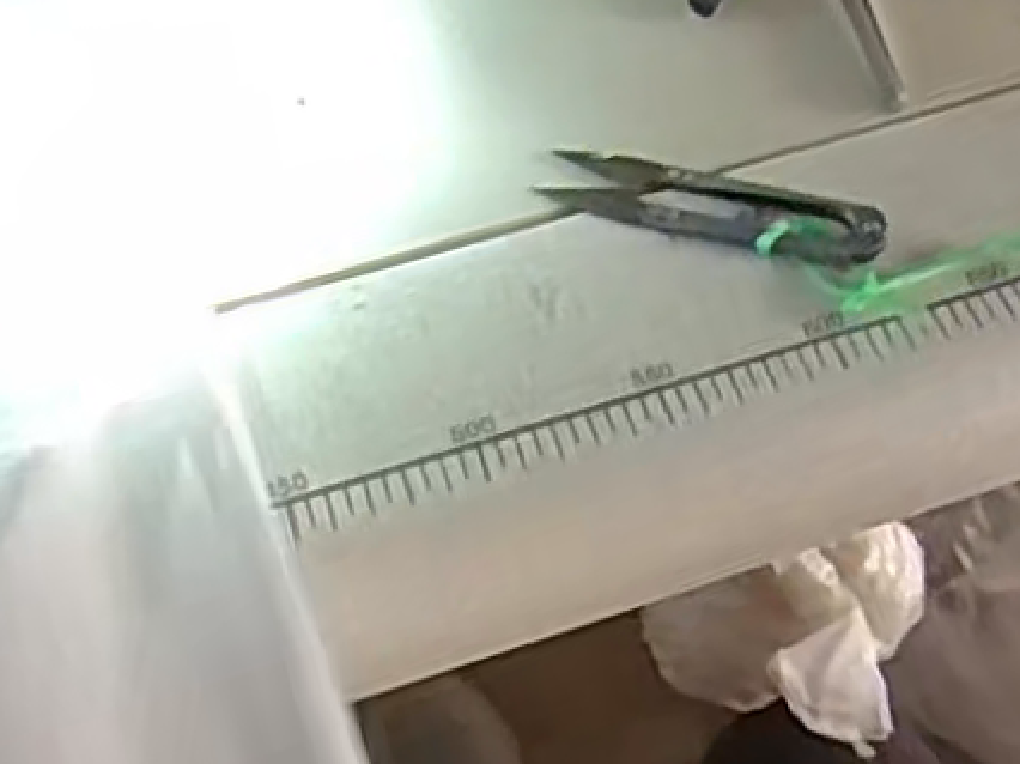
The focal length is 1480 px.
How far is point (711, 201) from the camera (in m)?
0.422
